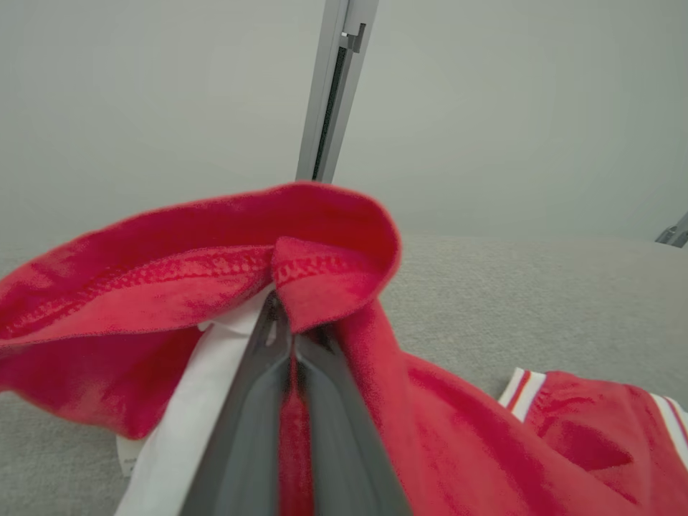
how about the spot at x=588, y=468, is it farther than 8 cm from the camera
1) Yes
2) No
1

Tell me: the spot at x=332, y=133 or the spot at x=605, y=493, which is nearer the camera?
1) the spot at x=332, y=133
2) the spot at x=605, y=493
2

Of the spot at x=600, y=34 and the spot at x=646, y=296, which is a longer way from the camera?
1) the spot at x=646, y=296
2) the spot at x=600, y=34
2

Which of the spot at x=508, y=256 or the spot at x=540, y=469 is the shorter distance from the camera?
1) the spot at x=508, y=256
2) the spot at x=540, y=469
2

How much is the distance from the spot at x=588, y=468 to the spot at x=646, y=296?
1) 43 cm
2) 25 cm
2

